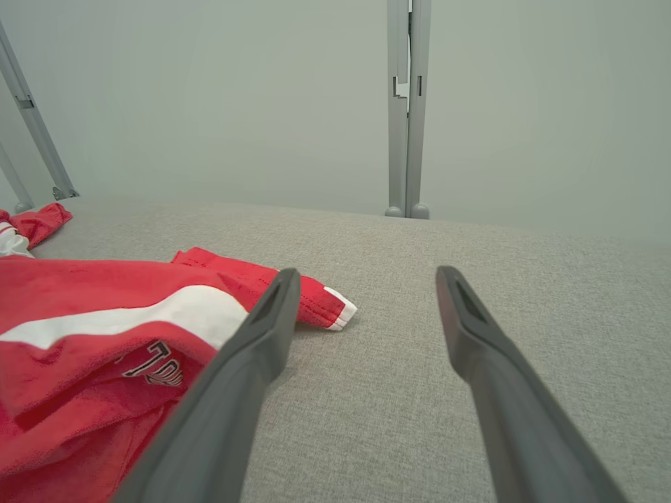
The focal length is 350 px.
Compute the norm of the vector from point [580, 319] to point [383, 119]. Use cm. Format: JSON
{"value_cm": 50.7}
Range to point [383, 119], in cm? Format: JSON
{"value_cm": 64.0}
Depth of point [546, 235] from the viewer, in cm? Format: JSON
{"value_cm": 35.9}
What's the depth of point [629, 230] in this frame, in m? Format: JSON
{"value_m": 0.604}
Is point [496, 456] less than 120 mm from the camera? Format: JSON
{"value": true}
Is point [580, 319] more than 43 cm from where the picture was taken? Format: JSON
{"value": false}
